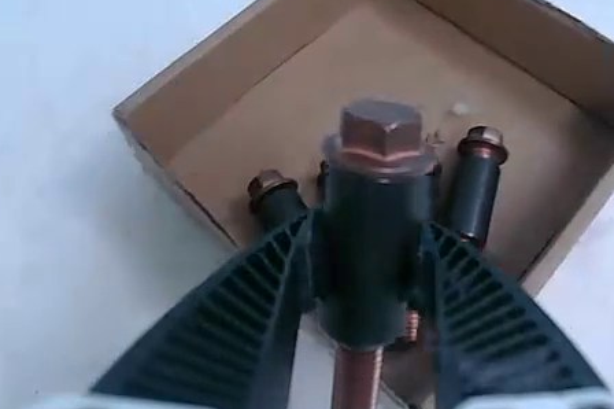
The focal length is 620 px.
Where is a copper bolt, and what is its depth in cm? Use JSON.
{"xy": [355, 368], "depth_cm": 13.3}
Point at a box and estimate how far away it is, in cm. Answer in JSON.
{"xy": [392, 15], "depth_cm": 32.0}
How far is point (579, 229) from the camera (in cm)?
21.5
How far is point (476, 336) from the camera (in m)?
0.092
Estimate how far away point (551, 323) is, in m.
0.095
